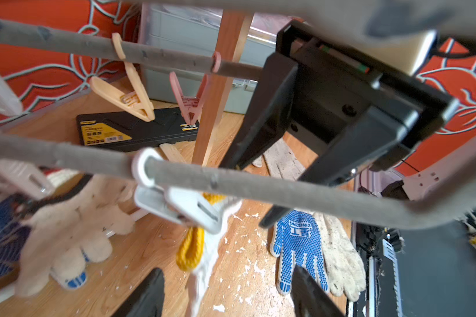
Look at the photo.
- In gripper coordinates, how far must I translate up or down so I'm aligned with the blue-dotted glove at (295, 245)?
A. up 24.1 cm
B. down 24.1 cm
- B.
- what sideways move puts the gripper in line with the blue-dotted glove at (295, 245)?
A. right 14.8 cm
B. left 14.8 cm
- A.
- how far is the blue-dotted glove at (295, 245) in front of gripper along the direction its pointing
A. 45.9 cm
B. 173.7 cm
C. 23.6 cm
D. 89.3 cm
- C.
